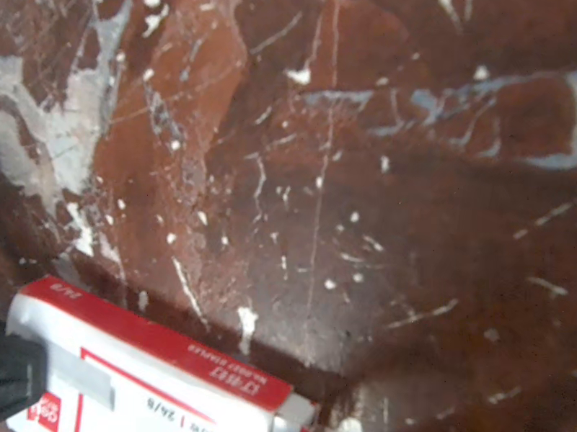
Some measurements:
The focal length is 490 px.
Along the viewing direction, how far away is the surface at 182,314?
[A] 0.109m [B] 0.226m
[A]
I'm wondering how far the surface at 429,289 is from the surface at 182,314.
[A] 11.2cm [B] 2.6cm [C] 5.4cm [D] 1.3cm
[C]
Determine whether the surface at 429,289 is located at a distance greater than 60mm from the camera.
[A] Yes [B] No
[A]
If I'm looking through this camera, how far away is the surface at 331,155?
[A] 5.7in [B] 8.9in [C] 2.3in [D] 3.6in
[D]
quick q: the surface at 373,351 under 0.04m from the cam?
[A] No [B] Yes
[A]
